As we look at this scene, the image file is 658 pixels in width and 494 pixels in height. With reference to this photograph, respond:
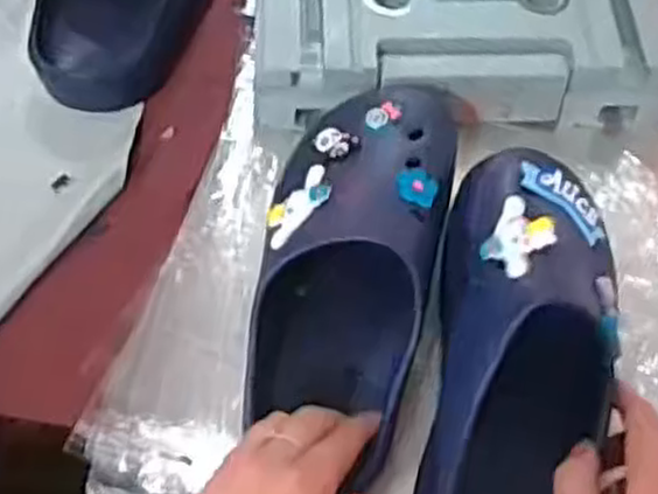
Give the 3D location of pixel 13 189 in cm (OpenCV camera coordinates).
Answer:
(-21.5, -3.9, 63.5)

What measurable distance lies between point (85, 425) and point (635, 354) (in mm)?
333

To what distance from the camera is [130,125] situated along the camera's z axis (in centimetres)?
66.1

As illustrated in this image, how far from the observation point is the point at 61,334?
58.0 cm

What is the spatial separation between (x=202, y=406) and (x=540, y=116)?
317mm

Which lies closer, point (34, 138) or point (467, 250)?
point (467, 250)

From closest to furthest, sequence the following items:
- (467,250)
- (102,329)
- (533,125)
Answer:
(467,250)
(102,329)
(533,125)

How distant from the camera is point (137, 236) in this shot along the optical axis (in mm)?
610

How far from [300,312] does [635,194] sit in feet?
0.819

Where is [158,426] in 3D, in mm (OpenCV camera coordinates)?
(-101, 109, 536)

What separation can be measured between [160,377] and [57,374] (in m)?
0.071

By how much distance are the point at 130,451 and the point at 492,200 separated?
0.262 meters

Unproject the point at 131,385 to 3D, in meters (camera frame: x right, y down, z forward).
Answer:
(-0.118, 0.085, 0.546)

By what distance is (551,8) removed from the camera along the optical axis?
0.625 metres

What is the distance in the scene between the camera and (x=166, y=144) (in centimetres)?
65.1

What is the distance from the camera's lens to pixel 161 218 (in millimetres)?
615

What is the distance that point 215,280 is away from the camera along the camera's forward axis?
1.880 ft

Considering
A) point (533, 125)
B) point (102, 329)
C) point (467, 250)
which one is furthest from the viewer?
point (533, 125)

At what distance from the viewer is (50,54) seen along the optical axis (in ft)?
2.175

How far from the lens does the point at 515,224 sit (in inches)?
18.59

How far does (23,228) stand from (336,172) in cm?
22.9
